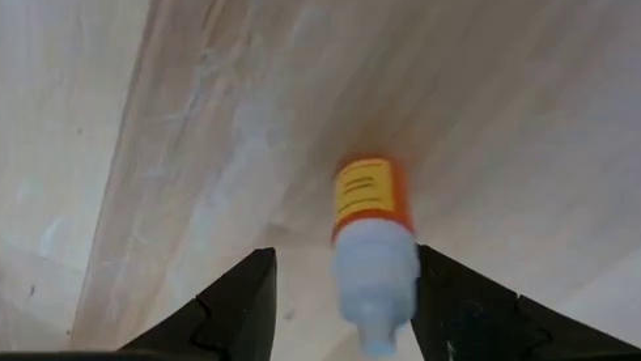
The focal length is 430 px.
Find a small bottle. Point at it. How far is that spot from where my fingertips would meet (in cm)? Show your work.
Where the fingertips would meet: at (337, 256), depth ≈ 11.0 cm
Small bottle: at (377, 262), depth ≈ 8.7 cm
Ahead = object depth - fingertip depth = 8.7 - 11.0 = -2.3 cm
Right of the fingertips ≈ 0.6 cm
Down from the fingertips ≈ -0.3 cm
Total distance = sqrt(ahead^2 + right^2 + down^2) = sqrt((-2.3)^2 + 0.6^2 + (-0.3)^2) = 2.4 cm
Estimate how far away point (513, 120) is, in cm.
9.8
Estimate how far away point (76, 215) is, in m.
0.13
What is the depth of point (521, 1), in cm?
8.3
